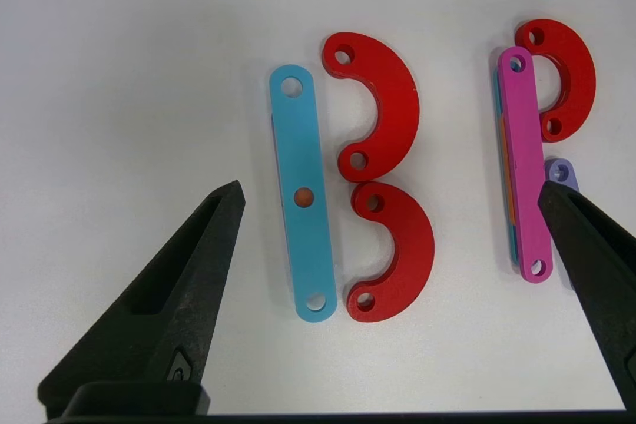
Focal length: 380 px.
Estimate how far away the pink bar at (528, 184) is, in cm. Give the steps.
Physical size ≈ 13.0 cm
Endpoints: (513, 47), (539, 282)
Size in pixels = √((539 − 513)² + (282 − 47)²) = 236 px
Distance = focal length × physical size / size in pixels = 380 × 13.0 / 236 = 20.9 cm
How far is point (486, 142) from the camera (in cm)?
21.3
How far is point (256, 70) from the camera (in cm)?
17.9
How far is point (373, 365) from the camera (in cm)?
20.3
